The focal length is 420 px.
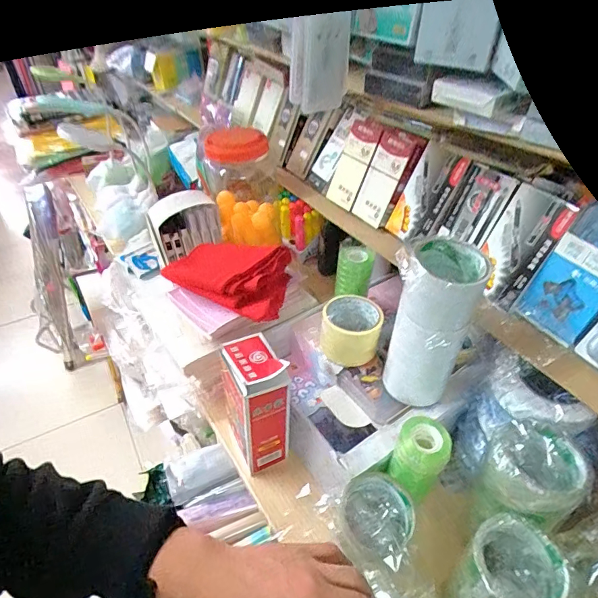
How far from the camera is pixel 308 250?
3.297 ft

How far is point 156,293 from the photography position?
2.471ft

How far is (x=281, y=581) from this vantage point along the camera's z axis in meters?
0.364

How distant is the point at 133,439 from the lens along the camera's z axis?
5.804 feet

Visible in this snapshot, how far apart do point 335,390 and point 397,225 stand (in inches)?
11.45

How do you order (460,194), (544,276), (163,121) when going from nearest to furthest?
(544,276)
(460,194)
(163,121)

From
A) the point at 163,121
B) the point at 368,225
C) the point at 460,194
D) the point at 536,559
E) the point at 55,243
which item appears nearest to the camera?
the point at 536,559

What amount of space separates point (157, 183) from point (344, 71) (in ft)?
2.709

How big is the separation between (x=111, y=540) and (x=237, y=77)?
1.132m

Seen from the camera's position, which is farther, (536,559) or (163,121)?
(163,121)

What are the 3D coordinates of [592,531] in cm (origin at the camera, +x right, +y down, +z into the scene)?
(31.1, 24.6, 44.6)

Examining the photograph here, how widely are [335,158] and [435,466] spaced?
57.7 cm

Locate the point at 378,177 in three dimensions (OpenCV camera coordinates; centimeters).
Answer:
(13.6, -20.8, 72.1)

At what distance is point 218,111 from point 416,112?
0.636 m

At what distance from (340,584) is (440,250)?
368 mm

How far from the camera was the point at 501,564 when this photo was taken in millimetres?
438

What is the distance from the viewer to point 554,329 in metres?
0.530

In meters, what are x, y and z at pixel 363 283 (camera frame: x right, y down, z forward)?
(0.106, -0.025, 0.691)

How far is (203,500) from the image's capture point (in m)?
0.784

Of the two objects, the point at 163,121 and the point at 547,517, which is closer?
the point at 547,517

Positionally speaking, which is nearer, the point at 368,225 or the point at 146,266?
the point at 368,225

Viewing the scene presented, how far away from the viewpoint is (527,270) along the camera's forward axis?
0.550 metres

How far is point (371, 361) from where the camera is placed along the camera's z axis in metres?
0.643
